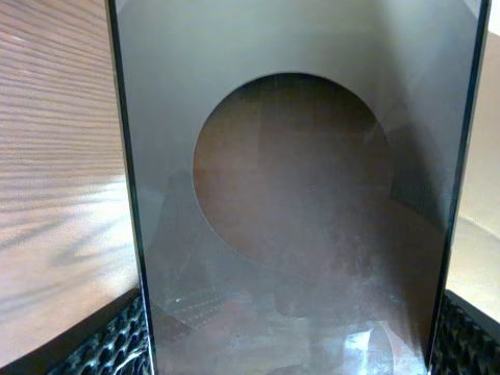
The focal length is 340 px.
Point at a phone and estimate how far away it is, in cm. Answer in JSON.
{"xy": [298, 99], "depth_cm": 7.4}
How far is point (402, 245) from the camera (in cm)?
8.4
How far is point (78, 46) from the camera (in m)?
0.198
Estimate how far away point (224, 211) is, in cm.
8.2
